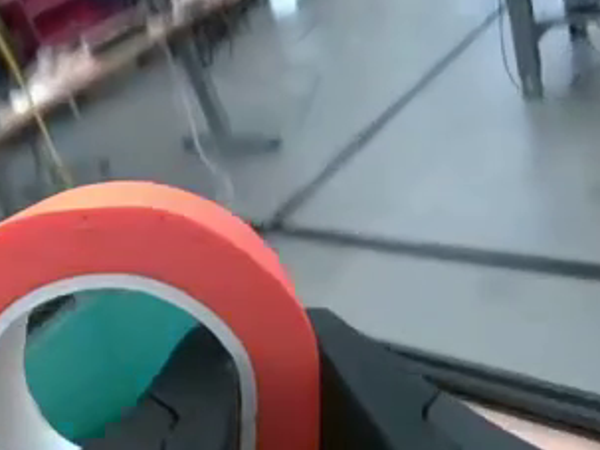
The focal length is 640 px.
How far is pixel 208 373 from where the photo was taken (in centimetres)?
7.9

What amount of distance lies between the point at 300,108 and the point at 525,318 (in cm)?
218.0

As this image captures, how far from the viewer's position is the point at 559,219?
7.488 feet

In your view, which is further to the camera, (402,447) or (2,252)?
(2,252)

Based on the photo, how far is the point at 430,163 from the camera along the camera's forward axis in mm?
2886

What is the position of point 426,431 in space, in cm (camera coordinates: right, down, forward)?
(1.3, 2.1, 6.8)

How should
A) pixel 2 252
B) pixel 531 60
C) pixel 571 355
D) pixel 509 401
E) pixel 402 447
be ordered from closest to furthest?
1. pixel 402 447
2. pixel 2 252
3. pixel 509 401
4. pixel 571 355
5. pixel 531 60

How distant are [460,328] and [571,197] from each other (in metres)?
0.705

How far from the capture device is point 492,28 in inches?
151.90

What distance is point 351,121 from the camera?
134.13 inches

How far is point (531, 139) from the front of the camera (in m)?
2.769

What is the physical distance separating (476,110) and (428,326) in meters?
1.444

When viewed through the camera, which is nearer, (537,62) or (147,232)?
(147,232)

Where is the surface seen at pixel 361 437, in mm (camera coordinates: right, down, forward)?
(7, 24, 74)

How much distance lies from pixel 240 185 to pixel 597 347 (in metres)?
1.907

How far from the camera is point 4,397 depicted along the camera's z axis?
0.104m

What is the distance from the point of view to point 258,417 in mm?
92

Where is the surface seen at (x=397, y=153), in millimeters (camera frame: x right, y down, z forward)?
(433, -330, 3061)

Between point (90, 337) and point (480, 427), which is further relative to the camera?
point (90, 337)

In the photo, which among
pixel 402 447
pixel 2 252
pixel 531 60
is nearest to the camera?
pixel 402 447

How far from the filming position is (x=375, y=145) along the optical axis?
318.8cm

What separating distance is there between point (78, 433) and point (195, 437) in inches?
18.28

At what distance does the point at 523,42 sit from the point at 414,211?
1083 mm
